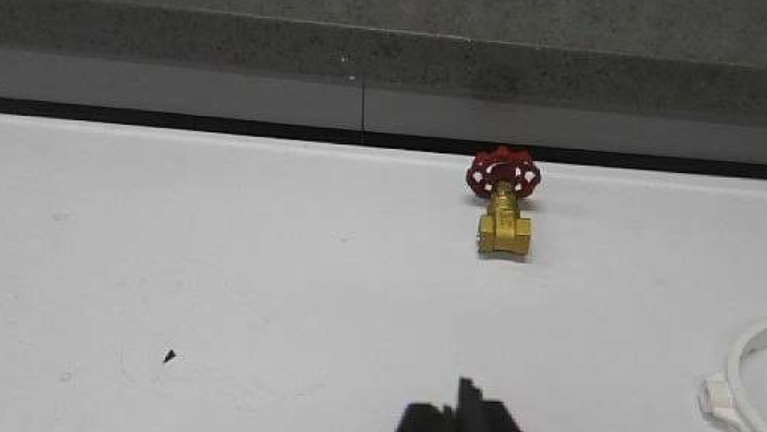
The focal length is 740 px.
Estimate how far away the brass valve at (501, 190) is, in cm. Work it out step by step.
Actual size ~ 7.1 cm
Edge pixels: (491, 250), (508, 149)
Apparent size = sqrt((508 - 491)**2 + (250 - 149)**2) = 102 px
Depth = focal length * actual size / apparent size = 740 * 7.1 / 102 = 51.5 cm
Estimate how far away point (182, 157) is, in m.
0.545
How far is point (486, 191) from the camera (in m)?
0.529
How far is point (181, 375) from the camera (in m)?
0.398
